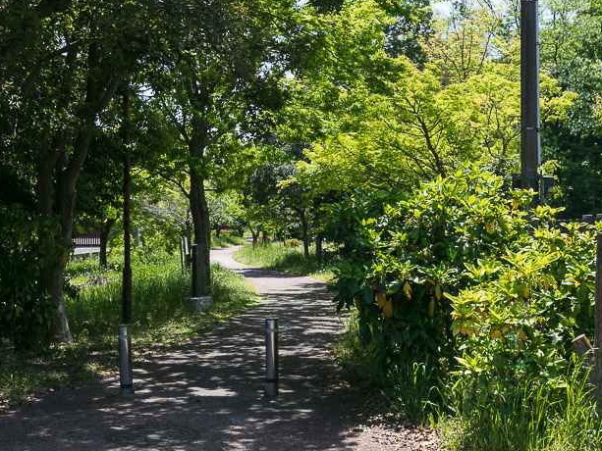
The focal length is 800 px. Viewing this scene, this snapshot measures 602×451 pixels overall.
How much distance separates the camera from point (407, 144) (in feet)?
64.3

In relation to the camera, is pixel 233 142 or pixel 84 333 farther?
pixel 233 142

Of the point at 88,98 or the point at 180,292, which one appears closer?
the point at 88,98

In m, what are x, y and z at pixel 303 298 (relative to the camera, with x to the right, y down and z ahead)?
(0.07, 2.06, 22.66)

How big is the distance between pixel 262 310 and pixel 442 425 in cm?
1238

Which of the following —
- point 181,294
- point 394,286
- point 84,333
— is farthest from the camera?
point 181,294

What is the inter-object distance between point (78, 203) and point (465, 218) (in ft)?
29.1

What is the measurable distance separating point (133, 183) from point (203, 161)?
8.37ft

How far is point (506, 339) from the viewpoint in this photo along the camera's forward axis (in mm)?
7029

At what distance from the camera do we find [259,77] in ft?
39.8

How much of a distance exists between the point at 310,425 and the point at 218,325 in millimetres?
8439

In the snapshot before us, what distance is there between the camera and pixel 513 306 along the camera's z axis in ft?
23.3

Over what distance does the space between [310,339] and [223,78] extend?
15.7 ft

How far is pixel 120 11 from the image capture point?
9.26 m

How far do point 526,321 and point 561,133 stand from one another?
43.7m

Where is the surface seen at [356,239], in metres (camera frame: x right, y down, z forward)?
(0.60, 0.15, 8.73)

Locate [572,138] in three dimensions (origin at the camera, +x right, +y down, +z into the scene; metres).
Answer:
(16.11, -5.20, 48.88)

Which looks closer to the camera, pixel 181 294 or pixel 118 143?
pixel 118 143

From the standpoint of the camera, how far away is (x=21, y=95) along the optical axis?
10.3 meters

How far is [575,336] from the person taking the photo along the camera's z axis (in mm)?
7027

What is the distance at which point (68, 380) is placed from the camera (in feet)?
33.5

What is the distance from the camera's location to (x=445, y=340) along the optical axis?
841 cm

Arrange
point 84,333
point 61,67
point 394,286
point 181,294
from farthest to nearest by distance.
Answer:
point 181,294, point 84,333, point 61,67, point 394,286
